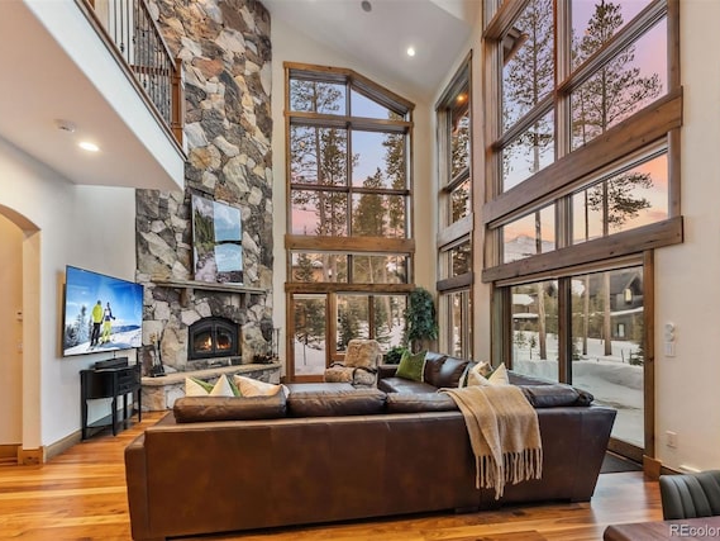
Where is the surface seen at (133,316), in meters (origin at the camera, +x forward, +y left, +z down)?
(5.56, 2.97, 0.60)

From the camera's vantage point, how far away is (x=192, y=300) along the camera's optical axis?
6.90m

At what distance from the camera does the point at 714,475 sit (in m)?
1.66

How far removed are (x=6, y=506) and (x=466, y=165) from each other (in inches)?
301

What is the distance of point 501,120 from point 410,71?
2.86m

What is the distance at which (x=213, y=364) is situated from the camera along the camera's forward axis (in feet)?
23.6

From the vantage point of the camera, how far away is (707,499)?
63.6 inches

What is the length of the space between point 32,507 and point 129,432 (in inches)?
75.8

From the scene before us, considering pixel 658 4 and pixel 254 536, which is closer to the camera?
pixel 254 536

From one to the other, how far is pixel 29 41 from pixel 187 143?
497 cm

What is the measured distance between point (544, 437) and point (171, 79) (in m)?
5.09

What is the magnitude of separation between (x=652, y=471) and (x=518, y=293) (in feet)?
9.63

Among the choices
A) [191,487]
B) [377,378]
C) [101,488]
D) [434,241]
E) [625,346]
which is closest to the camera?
[191,487]

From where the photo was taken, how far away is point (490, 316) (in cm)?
662

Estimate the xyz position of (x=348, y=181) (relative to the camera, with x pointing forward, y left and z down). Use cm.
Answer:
(908, 24, -186)

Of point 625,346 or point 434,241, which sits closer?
point 625,346

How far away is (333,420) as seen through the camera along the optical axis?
107 inches

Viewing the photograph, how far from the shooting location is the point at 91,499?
10.2 feet

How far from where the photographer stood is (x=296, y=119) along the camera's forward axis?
8847mm

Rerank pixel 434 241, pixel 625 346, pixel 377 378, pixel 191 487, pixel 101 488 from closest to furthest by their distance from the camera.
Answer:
pixel 191 487 → pixel 101 488 → pixel 625 346 → pixel 377 378 → pixel 434 241

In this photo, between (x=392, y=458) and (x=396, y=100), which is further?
(x=396, y=100)

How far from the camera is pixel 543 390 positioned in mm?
3108

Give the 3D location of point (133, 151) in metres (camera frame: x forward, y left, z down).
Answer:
(3.73, 1.99, -1.05)
